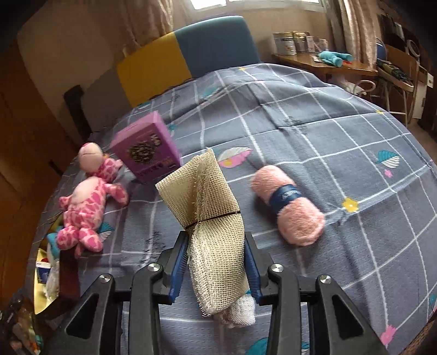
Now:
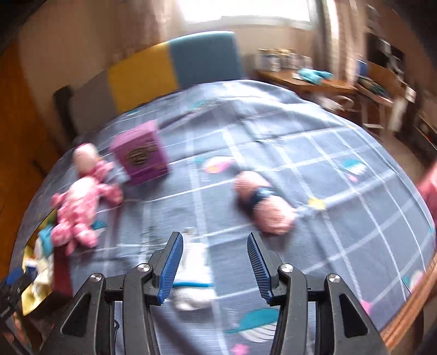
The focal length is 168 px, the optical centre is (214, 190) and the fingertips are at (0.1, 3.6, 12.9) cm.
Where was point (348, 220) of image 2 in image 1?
[384, 227]
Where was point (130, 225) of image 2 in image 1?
[135, 230]
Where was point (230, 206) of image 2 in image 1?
[248, 208]
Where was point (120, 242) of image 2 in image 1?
[123, 249]
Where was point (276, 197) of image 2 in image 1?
[302, 199]
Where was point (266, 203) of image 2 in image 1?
[290, 206]
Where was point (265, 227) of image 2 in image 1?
[289, 236]
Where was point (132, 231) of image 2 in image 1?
[137, 236]
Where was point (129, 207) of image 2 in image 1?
[135, 209]
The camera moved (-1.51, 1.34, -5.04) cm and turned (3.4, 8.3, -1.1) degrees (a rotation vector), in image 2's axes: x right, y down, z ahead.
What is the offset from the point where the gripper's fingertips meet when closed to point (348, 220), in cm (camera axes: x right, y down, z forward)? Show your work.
Match in image 1: (384, 227)
Lens distortion: too large to triangulate
Estimated depth ≈ 21.9 cm
Right of the camera ≈ 23.0 cm
Down from the camera ≈ 5.1 cm
Offset = (right, down, depth) - fingertips = (23.0, 5.1, 21.9) - (0.1, 3.6, 12.9) = (22.9, 1.5, 9.0) cm
If I closed now, would that point be between the fingertips? no
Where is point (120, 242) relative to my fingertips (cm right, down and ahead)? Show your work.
Match in image 1: (123, 249)
Lens distortion: large, but it mostly cancels out here
Corrected for the turn = (123, 249) rotated by (-3.4, -8.3, 1.1) degrees = (84, 265)
Shift in x = 84 - 120 = -36 px
Pixels from centre = 84 - 214 = -130 px
Depth = (focal length × move right - pixels from centre × move ahead) / shift = (168 × (-1.51) - (-130) × (-5.04)) / (-36) = (-253.68 - 655.2) / (-36) = -908.88 / (-36) = 25.2 cm
Right of the camera ≈ -16.6 cm
Down from the camera ≈ 9.2 cm
Offset = (right, down, depth) - fingertips = (-16.6, 9.2, 25.2) - (0.1, 3.6, 12.9) = (-16.7, 5.6, 12.3) cm
If I closed now, would that point be between the fingertips? no
